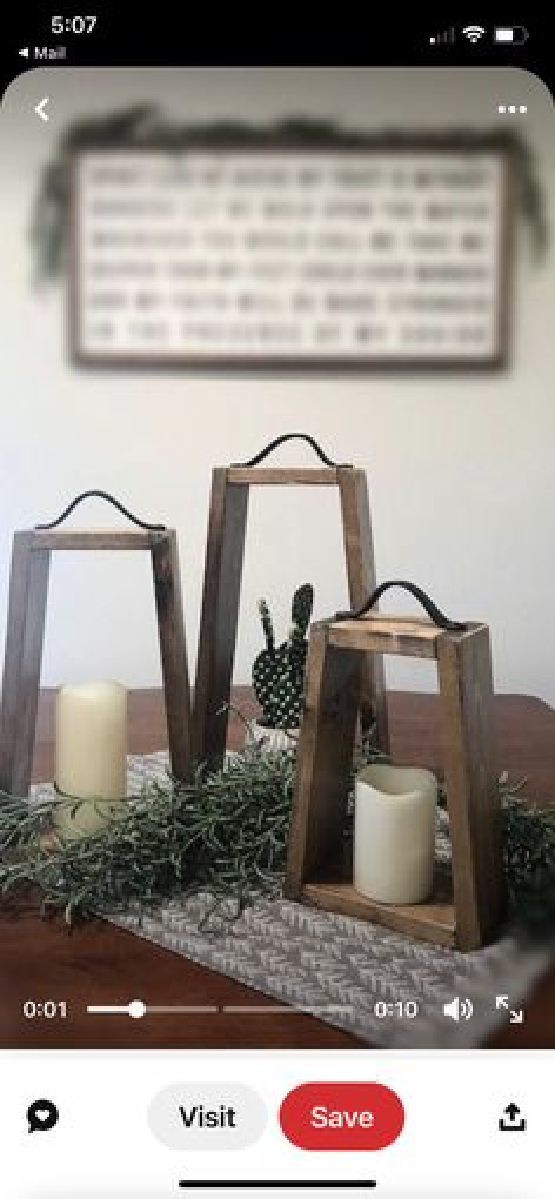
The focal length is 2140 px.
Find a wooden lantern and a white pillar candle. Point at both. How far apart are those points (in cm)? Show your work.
Wooden lantern: pixel (464, 772), depth ≈ 199.3 cm
White pillar candle: pixel (90, 753), depth ≈ 220.2 cm
Gap in the image plane ≈ 36.6 cm
Depth gap = 220.2 - 199.3 = 20.9 cm
Total distance = √(gap in the image plane² + depth gap²) = √(36.6² + 20.9²) = 42.1 cm
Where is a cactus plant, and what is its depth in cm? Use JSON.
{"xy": [283, 664], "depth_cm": 229.7}
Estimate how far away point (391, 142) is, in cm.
199.6
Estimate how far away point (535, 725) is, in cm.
220.0
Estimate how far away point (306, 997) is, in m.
1.926
